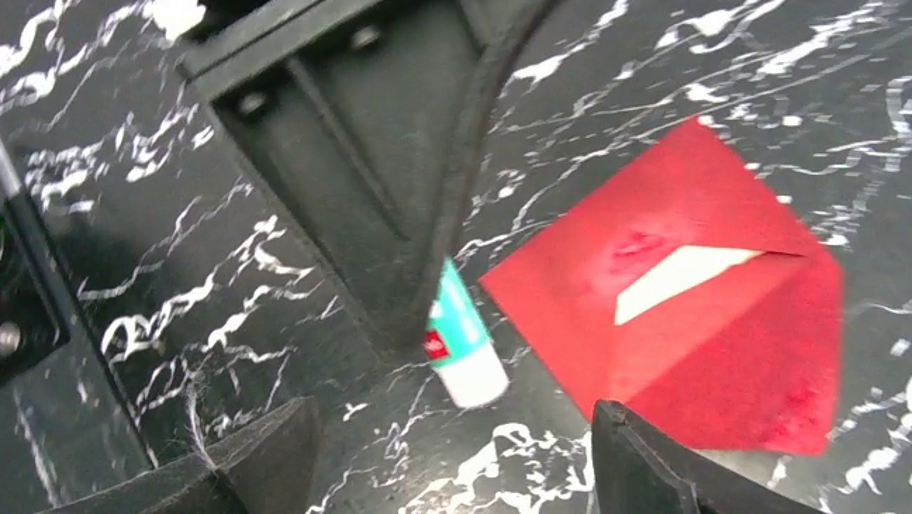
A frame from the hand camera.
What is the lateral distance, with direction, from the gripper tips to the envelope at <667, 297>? right by 11.5 cm
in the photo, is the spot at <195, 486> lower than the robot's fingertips yes
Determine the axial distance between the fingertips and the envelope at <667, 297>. 15.9 cm
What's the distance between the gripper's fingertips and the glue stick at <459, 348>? 2.6 cm
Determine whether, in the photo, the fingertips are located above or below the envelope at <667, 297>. below
